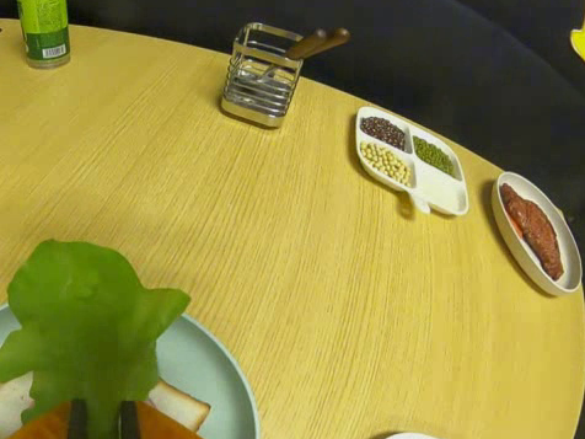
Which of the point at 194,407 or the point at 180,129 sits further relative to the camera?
the point at 180,129

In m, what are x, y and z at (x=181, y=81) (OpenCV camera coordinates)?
(-0.133, -0.213, 0.501)

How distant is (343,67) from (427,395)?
533 millimetres

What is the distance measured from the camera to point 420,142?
53.7cm

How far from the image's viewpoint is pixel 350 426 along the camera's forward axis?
256 millimetres

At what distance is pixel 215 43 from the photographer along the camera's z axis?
601 mm

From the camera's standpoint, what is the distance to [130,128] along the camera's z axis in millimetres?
398

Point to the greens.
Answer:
[86,326]

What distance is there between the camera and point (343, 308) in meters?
0.325

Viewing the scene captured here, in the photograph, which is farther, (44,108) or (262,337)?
(44,108)

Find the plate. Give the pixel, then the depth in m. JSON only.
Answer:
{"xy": [215, 381], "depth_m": 0.227}

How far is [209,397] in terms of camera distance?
0.222 meters

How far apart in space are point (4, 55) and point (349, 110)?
523 mm

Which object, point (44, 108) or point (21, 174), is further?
point (44, 108)

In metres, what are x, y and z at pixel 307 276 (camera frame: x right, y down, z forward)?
(0.014, 0.052, 0.334)

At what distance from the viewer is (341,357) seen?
292 mm

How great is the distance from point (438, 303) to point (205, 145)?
29.8 centimetres

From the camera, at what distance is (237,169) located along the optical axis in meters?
0.403

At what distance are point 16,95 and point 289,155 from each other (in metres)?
0.338
